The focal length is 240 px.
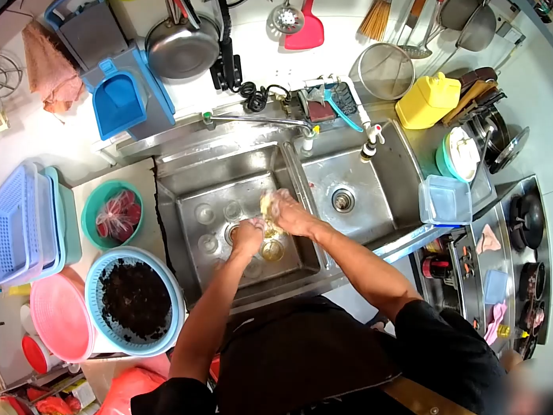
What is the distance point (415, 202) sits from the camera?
3.094 ft

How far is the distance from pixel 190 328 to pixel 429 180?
870 millimetres

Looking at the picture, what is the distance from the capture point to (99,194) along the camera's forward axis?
1.958ft

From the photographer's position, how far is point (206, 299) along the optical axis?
1.429ft

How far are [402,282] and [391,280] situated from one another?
0.023 m

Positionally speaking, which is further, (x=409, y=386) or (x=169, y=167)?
(x=169, y=167)

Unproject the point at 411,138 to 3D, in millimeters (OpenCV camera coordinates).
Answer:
(578, -287, 885)

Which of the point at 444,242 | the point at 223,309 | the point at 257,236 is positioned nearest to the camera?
the point at 223,309

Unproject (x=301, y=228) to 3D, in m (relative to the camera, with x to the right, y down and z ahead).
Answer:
(0.053, 0.044, 0.517)

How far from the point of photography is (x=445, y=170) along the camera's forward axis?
81.5cm

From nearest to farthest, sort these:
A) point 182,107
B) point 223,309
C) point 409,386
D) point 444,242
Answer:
point 409,386, point 223,309, point 182,107, point 444,242

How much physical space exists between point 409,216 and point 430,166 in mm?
259

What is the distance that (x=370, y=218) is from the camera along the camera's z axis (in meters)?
1.092

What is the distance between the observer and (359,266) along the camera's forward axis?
0.438 m

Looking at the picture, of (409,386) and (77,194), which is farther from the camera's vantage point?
(77,194)

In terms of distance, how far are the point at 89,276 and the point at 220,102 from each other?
2.110ft

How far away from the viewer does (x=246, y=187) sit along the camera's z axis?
3.399ft

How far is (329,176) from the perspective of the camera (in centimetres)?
111.3

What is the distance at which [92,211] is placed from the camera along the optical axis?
59.6 centimetres

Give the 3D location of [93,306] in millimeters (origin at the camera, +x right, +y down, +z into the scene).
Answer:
(-544, 309, 530)

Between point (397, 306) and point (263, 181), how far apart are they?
802 millimetres

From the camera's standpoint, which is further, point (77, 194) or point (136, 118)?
point (77, 194)

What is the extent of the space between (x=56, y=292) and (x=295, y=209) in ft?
3.057
